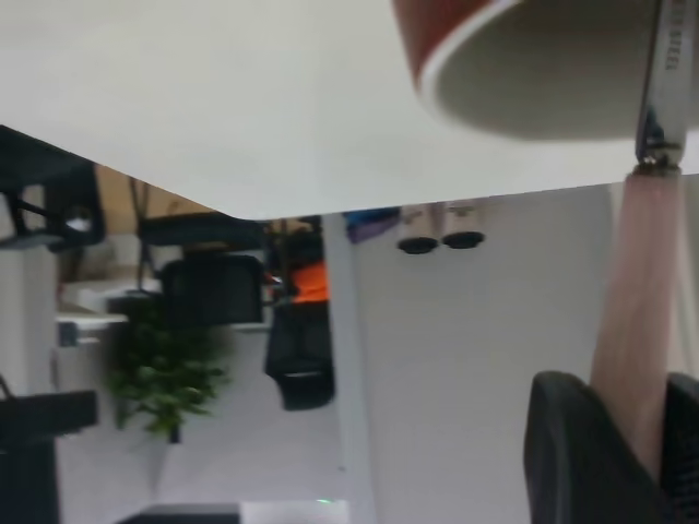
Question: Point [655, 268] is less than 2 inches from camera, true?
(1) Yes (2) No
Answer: (2)

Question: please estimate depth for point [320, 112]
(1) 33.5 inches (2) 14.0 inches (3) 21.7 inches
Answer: (2)

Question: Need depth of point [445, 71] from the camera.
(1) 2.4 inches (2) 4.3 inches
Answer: (2)

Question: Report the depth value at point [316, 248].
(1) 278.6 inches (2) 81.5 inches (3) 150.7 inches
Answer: (2)

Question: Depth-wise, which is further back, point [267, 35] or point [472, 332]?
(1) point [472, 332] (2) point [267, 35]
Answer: (1)

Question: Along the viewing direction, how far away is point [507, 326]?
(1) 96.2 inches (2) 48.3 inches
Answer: (2)

